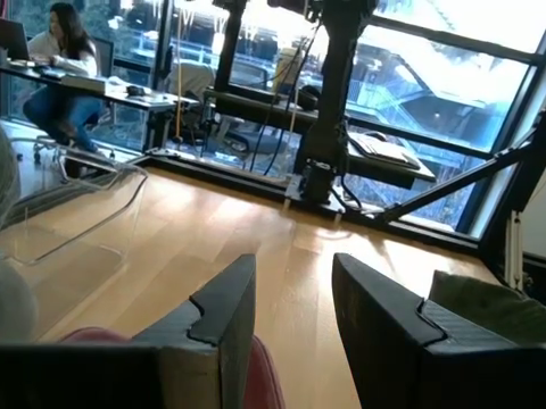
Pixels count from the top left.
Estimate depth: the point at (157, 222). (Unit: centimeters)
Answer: 56.1
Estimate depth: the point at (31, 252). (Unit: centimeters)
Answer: 40.7
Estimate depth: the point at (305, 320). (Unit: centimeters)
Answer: 42.5
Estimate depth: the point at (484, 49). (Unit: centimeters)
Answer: 320.5
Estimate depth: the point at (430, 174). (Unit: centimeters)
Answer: 119.1
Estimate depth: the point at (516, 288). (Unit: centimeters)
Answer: 64.7
